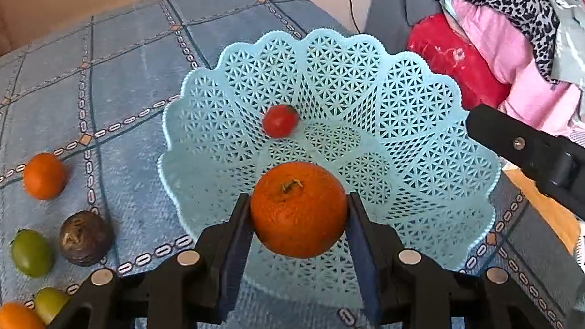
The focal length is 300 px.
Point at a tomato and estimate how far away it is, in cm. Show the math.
Position in the image: (281, 118)
Opposite edges: (270, 137), (289, 105)
Size in the image = √((289 − 270)² + (137 − 105)²) = 37 px
True size ≈ 2.8 cm
Distance from the camera = focal length × true size ÷ size in the image = 300 × 2.8 ÷ 37 = 22.7 cm
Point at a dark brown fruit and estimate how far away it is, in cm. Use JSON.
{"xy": [85, 234], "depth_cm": 14.8}
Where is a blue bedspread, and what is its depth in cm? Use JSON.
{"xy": [85, 95], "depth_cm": 25.2}
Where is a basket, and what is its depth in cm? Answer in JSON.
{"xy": [381, 121], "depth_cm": 24.4}
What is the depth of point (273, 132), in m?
0.225
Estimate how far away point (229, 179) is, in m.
0.196
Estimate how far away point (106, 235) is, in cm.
16.0
